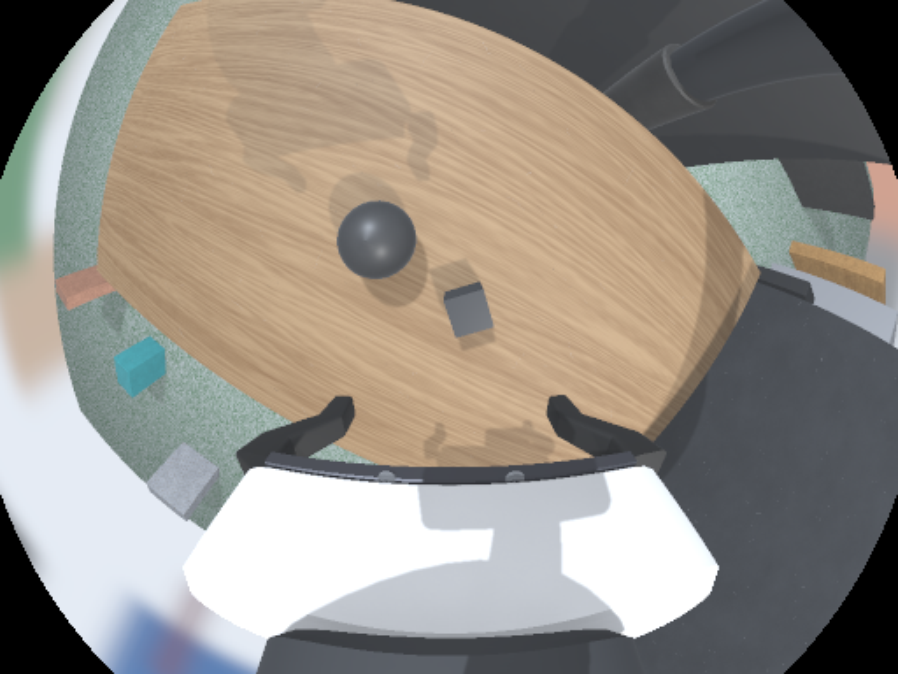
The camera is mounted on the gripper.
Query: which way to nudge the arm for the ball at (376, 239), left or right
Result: left
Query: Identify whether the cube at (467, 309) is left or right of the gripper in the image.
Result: right
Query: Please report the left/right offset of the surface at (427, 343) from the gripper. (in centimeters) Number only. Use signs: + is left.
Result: 2.4
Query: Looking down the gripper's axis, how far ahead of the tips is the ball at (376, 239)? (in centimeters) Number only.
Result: 10.4
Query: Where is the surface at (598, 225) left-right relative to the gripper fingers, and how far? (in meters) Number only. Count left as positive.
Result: -0.147
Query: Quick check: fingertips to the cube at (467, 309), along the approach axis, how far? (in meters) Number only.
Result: 0.137
